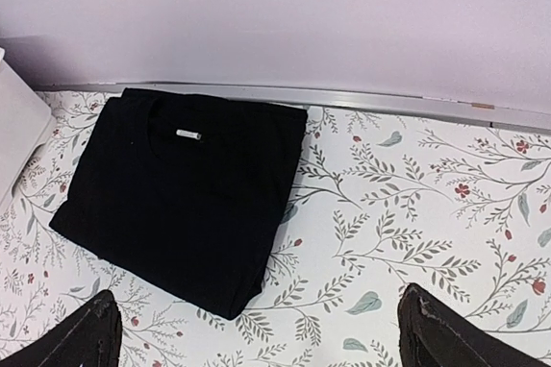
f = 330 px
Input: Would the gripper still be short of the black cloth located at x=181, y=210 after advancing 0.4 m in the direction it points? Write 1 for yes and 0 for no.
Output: 0
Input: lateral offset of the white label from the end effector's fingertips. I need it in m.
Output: left: 0.086 m
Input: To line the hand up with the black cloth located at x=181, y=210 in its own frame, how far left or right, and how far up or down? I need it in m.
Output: left: 0.078 m, down: 0.123 m
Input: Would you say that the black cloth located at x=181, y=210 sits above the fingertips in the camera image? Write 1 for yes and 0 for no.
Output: 1
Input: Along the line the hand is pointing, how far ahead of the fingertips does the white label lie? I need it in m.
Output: 0.296 m
